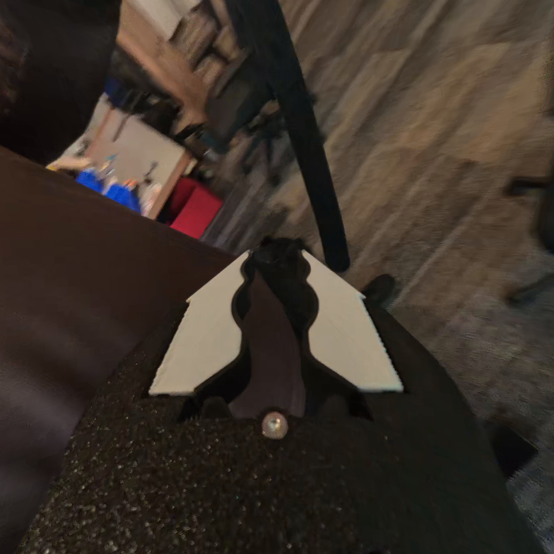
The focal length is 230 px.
The spot at pixel (540, 224) lies at roughly 426 mm from the camera.
Measured from the camera, the spot at pixel (258, 537) is 38 mm away.
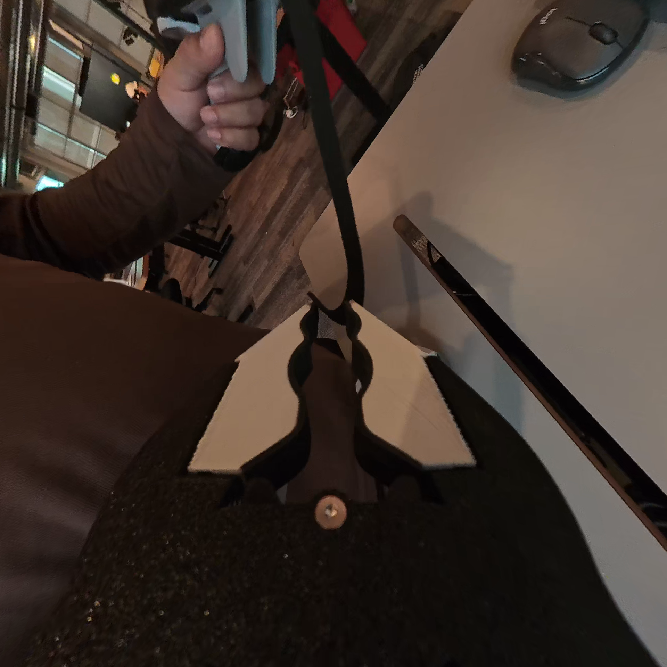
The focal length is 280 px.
The spot at pixel (172, 444) lies at roughly 68 mm from the camera.
Measured from the camera, the spot at pixel (249, 107) is 253 mm away.
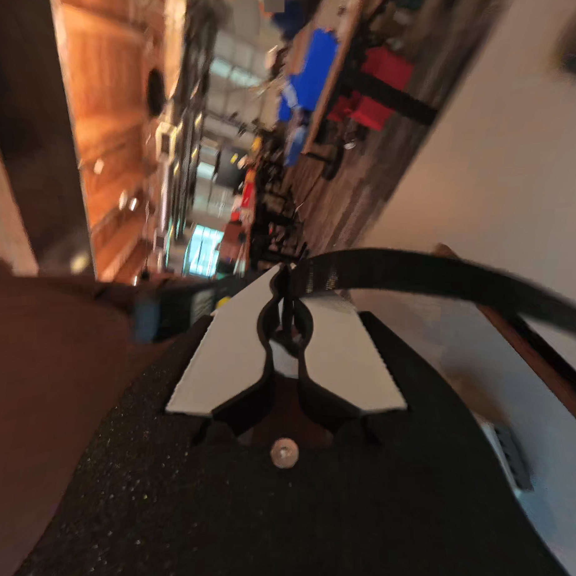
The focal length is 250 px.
The spot at pixel (256, 311) lies at roughly 97 mm from the camera.
Measured from the camera, the spot at pixel (91, 455) is 55 mm away.
